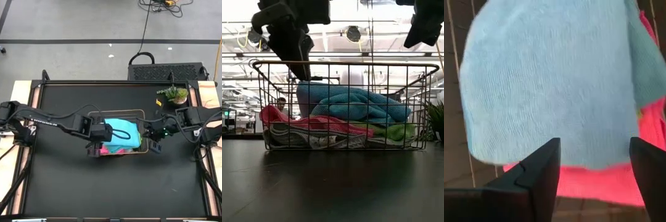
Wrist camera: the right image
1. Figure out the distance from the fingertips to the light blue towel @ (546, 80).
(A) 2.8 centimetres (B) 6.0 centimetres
B
